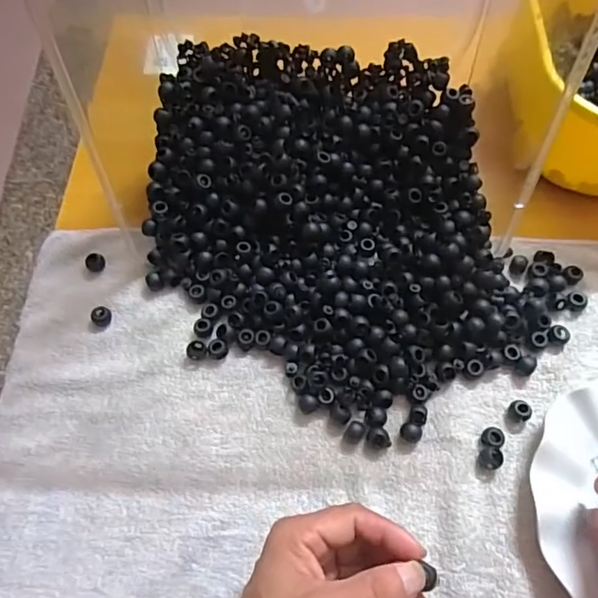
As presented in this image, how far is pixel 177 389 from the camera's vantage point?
0.40 meters

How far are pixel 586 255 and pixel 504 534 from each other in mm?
233

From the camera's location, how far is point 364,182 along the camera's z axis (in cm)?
44.5

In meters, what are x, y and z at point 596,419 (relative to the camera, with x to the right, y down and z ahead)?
(0.210, 0.085, 0.371)

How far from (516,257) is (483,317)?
7.6 centimetres

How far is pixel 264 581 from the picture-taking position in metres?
0.28

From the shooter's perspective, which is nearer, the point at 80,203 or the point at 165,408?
the point at 165,408

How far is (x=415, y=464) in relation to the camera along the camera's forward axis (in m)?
0.37

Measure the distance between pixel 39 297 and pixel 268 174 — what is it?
21.3 cm

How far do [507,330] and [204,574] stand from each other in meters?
0.28

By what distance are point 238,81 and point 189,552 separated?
0.35m

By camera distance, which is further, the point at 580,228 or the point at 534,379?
the point at 580,228

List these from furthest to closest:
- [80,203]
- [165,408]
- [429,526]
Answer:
[80,203] → [165,408] → [429,526]

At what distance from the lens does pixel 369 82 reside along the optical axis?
44.3cm

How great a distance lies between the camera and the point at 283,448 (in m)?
0.38

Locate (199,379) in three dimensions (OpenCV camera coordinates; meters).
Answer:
(-0.076, 0.062, 0.403)

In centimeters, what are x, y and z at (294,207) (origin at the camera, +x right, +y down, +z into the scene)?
(-0.4, -7.3, 41.7)

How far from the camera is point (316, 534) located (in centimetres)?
29.8

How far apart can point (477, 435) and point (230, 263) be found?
0.23m

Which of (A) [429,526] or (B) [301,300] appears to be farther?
(B) [301,300]

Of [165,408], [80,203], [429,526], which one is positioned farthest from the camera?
[80,203]

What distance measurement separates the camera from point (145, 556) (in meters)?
0.35

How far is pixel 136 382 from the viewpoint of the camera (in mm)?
401
